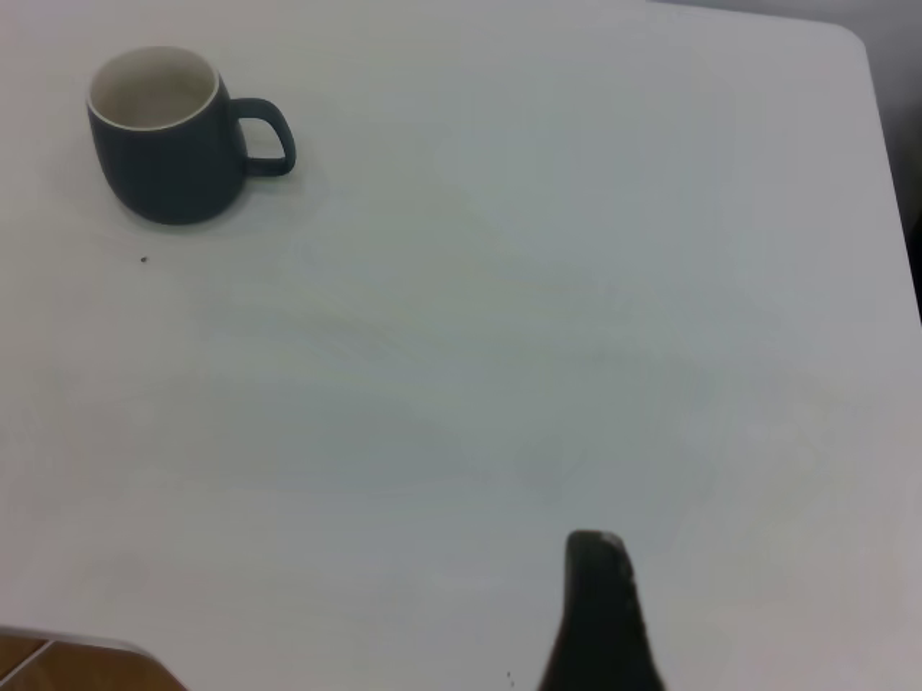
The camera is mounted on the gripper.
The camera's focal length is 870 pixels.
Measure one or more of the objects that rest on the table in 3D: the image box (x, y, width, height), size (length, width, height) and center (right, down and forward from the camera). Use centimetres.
dark blue mug: [88, 46, 207, 179], [11.3, 6.2, 10.0], [-17.2, -13.1, 57.9] cm

